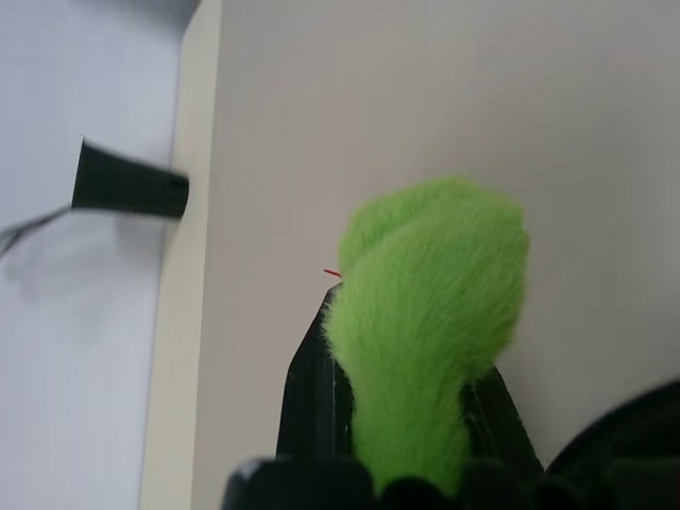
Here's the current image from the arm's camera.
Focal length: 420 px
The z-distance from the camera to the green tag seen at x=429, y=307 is 6 centimetres.
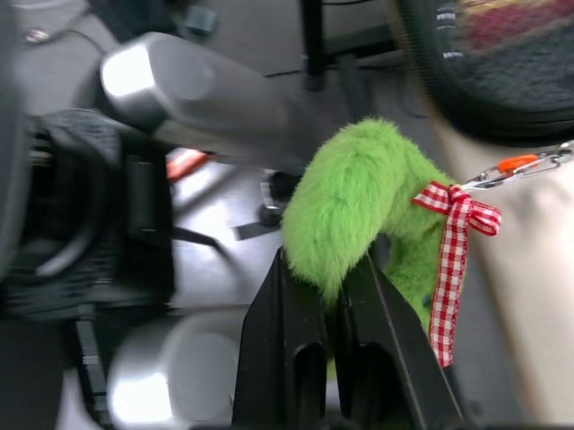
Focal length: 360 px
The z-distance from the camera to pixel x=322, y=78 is 102 centimetres.
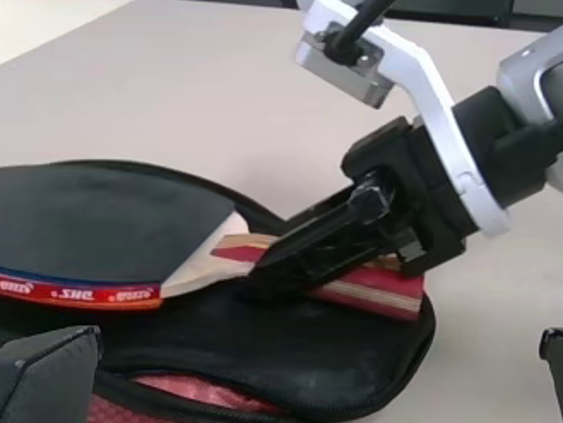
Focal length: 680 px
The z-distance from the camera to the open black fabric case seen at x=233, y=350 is 29 centimetres.
